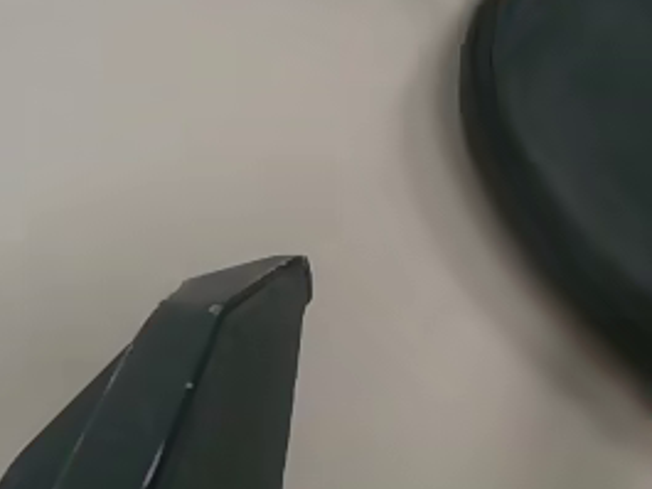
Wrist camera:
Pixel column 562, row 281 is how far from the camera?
16.5 cm.
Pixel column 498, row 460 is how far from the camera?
14.3 cm.
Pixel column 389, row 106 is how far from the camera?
20.5 cm.
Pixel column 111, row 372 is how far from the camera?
7.8 cm.
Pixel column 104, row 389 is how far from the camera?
7.6 cm.
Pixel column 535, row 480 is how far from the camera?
14.1 cm.
